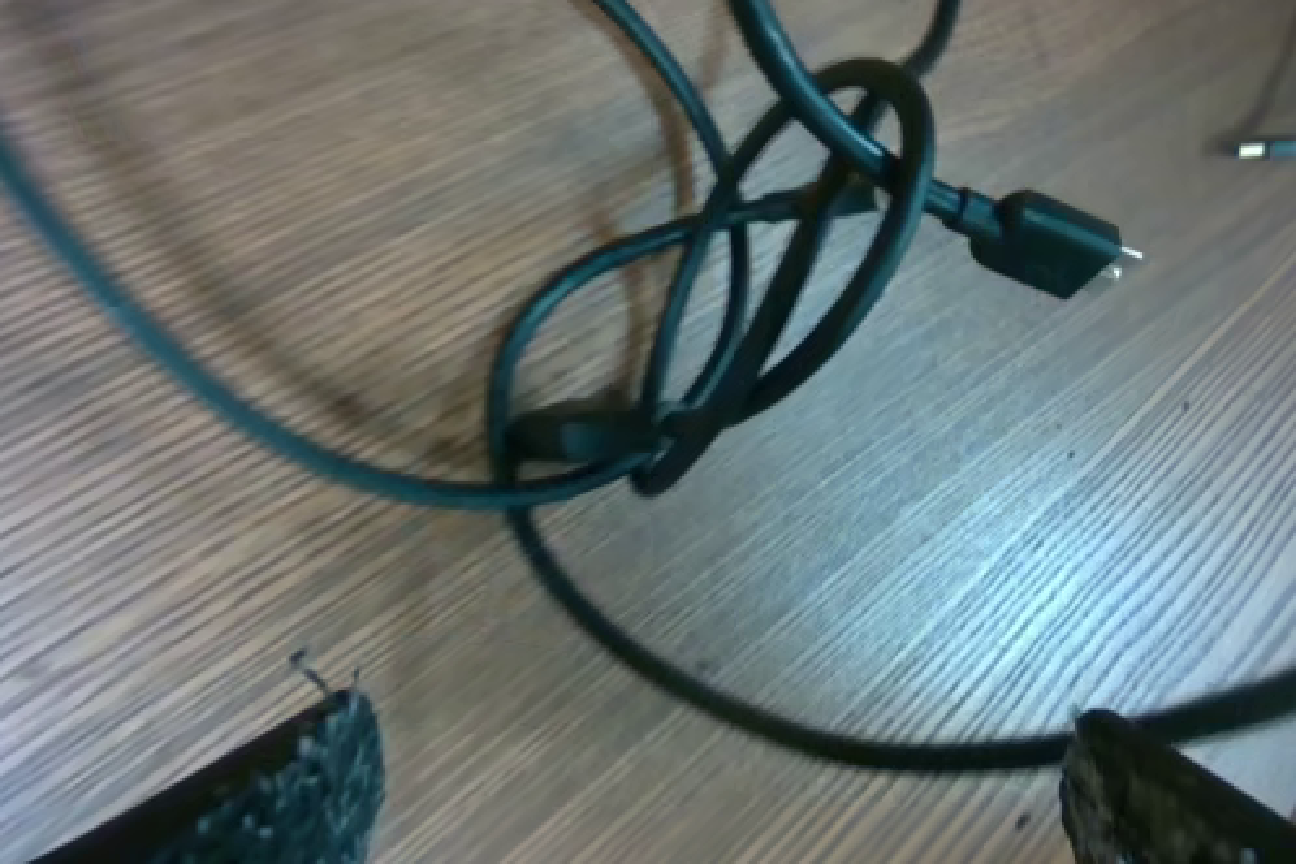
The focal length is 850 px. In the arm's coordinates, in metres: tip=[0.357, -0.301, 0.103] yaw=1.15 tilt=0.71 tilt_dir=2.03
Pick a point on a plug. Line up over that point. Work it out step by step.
Plug: at (1042, 243)
Spot straight below the gripper: (494, 619)
Gap right in the image ≈ 0.064 m
Gap up in the image ≈ 0.070 m
Image right, in the arm's axes = (cos(yaw), sin(yaw)) = (cos(1.15), sin(1.15)) = (0.408, 0.913)
Image up, in the arm's axes = (-sin(yaw), cos(yaw)) = (-0.913, 0.408)
Move = gap right × image right + gap up × image up = 0.064 × (0.408, 0.913) + 0.070 × (-0.913, 0.408) = (-0.038, 0.087) m
New position = tip + move = (0.357, -0.301) + (-0.038, 0.087) = (0.319, -0.214) m
Length of the move = √((-0.038)² + 0.087²) = 0.095 m
Lined up already (within 0.02 m)? 0.095 ≥ 0.02, so no
